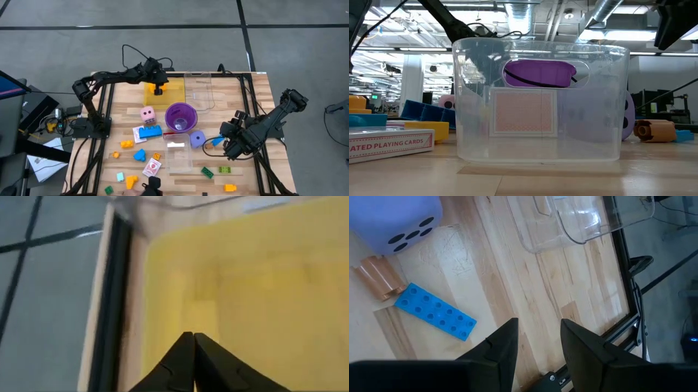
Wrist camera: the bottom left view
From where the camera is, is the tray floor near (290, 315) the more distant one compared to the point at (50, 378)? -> No.
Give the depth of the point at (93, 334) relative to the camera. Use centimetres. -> 23
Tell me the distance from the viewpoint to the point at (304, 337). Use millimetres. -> 186
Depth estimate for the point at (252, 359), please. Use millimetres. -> 191
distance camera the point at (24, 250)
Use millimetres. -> 1775
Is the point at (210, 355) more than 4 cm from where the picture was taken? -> Yes.
